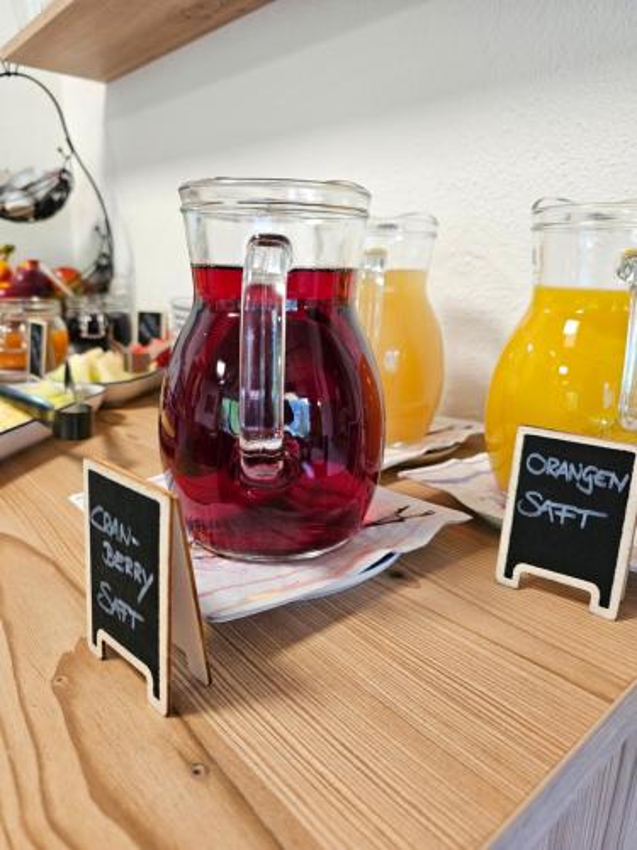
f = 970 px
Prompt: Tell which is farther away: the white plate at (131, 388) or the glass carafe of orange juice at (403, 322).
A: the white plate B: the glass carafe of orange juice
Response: A

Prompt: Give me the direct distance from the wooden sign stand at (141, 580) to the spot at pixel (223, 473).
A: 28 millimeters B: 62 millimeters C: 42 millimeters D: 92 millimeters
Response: D

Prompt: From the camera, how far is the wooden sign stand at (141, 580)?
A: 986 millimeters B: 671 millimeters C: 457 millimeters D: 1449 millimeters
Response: C

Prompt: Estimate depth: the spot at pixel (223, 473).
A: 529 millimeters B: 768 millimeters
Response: A

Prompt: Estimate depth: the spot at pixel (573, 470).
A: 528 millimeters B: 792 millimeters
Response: A

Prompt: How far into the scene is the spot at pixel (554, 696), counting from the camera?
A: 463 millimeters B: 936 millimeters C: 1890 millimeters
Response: A

